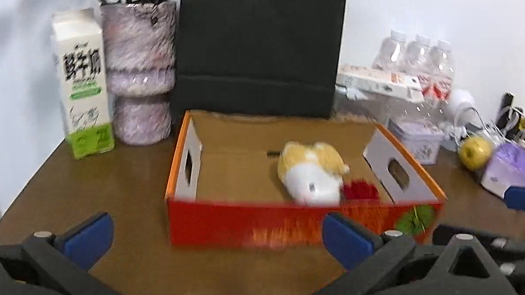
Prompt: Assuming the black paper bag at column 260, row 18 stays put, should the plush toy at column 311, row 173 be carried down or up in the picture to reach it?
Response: Up.

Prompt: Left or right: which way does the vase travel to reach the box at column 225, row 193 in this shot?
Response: Right.

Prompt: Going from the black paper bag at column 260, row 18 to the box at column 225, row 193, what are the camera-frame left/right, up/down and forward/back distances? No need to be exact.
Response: Left 52 mm, down 253 mm, back 19 mm.

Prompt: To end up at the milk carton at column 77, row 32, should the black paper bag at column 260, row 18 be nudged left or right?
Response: Left.

